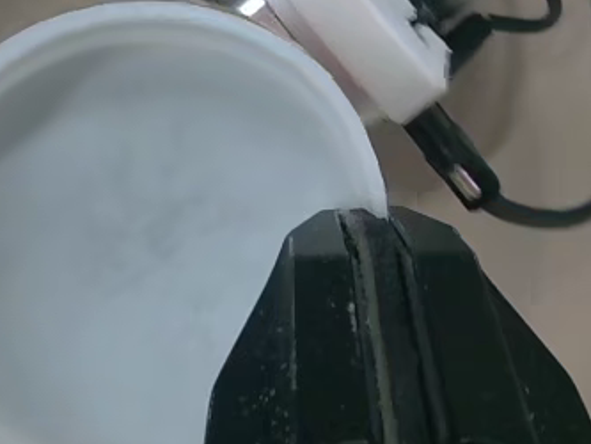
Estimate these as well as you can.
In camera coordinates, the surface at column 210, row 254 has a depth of 10.7 centimeters.
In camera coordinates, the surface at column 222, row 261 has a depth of 10.7 centimeters.
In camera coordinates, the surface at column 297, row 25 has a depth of 13.6 centimeters.
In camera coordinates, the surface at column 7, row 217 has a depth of 9.7 centimeters.
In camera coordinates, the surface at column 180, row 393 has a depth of 10.4 centimeters.
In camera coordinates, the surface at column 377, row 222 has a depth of 9.0 centimeters.
